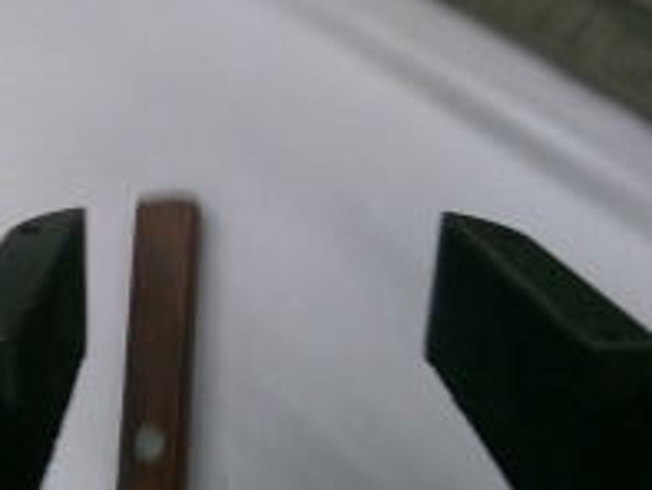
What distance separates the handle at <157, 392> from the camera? About 6.0 in
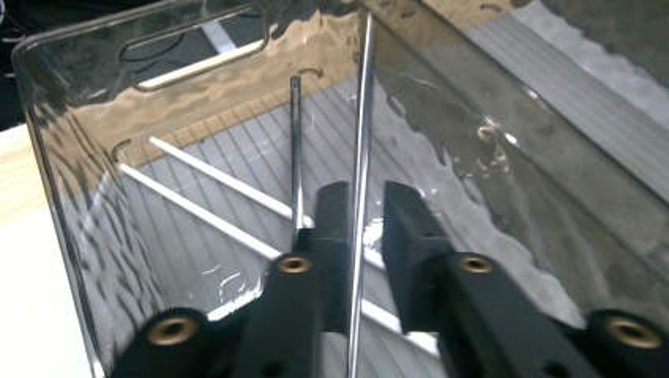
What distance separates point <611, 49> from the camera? About 9.6 in
